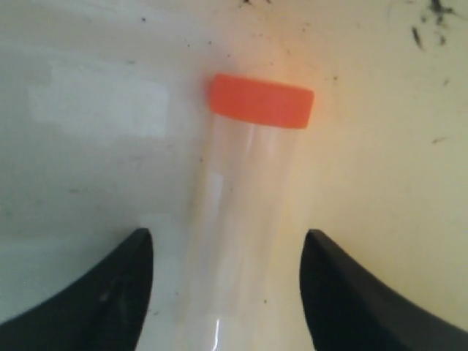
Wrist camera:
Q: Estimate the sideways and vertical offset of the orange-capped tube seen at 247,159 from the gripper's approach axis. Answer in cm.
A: Move 0.7 cm to the right and 2.4 cm up.
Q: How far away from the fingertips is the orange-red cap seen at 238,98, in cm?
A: 5.3 cm from the fingertips.
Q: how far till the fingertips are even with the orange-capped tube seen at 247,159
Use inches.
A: Still 1.1 in.
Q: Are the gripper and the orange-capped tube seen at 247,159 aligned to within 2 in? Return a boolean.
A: true
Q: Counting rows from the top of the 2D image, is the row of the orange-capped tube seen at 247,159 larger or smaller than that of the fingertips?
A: The row number is smaller for the orange-capped tube seen at 247,159.
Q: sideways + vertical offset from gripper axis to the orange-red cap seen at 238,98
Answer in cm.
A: In the gripper's own frame, pointing the fingers straight at the orange-red cap seen at 238,98 calls for a shift of 0.3 cm to the right and 4.9 cm up.
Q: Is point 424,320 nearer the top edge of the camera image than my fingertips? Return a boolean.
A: False.
